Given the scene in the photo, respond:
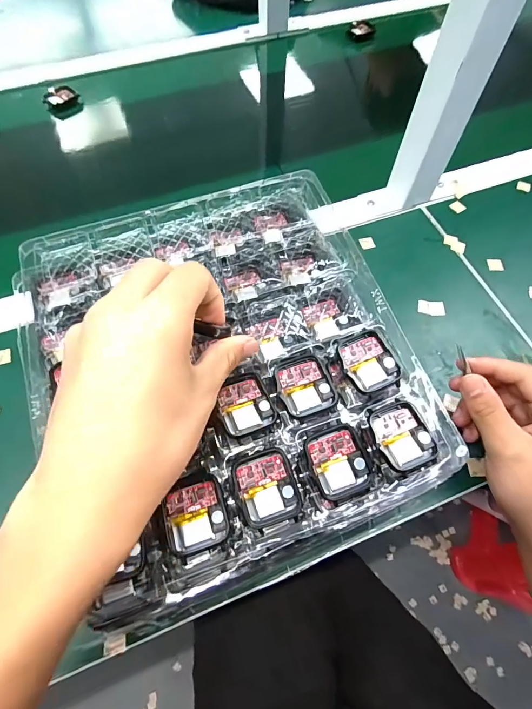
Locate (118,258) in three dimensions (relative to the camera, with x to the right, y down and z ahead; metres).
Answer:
(-0.128, -0.083, 0.321)

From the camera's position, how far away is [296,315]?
0.293 m

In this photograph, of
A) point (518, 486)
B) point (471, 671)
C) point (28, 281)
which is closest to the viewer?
point (518, 486)

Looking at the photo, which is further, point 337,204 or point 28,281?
point 337,204

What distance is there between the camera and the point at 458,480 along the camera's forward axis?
0.323 metres

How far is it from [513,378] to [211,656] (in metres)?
0.387

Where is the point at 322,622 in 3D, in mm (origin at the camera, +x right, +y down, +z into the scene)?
(58, 276, 383)

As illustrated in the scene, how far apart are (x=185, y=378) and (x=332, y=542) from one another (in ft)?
0.645

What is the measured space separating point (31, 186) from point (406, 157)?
118.7cm

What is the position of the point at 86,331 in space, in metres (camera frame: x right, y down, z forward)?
(-0.081, -0.010, 0.168)

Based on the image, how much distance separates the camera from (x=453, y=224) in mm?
450

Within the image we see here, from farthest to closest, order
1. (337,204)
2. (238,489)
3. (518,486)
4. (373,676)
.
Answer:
(337,204), (373,676), (518,486), (238,489)

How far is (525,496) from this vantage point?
26.1cm

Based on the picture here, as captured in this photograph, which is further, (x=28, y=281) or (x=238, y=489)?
(x=28, y=281)

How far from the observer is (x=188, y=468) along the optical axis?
9.97 inches

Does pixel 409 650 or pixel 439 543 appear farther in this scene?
pixel 439 543

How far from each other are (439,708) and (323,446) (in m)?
0.309

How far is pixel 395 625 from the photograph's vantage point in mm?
398

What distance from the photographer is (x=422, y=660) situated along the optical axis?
38.2 cm

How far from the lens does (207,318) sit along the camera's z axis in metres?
0.222

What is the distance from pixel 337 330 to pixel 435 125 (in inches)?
9.42

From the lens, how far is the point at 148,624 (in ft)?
0.861

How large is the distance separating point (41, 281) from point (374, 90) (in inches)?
49.00
